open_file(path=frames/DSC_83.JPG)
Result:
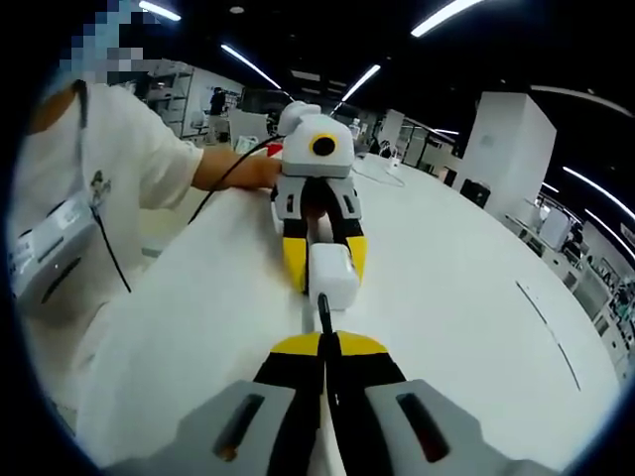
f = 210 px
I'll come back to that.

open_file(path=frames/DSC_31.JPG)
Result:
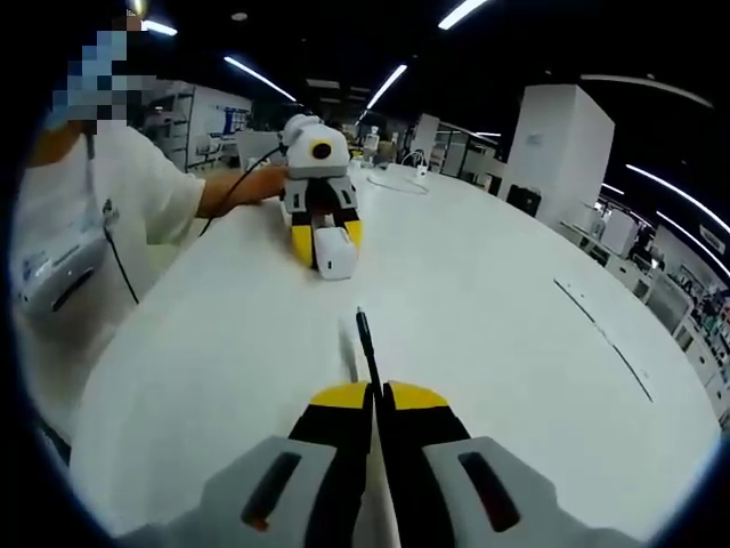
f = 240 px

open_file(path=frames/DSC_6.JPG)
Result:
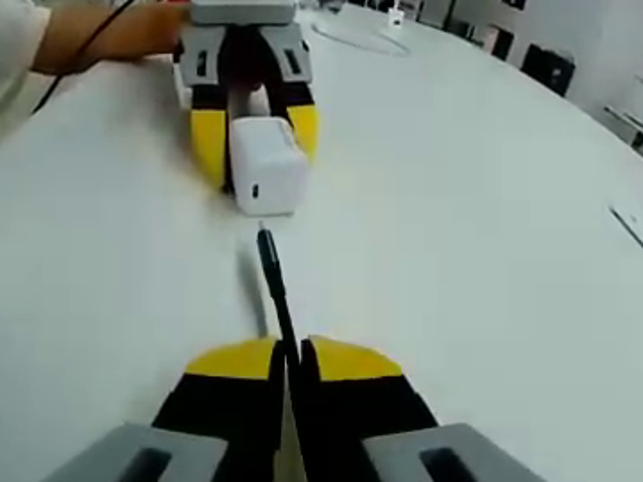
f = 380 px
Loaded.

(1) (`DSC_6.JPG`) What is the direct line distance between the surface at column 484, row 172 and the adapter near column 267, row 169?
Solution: 23.1 cm
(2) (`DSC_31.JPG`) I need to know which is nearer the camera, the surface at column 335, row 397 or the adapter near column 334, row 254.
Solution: the surface at column 335, row 397
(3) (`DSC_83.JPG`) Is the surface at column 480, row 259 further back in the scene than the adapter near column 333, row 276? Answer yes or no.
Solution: yes
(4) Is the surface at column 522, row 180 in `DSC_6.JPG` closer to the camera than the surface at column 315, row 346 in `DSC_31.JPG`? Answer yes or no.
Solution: no
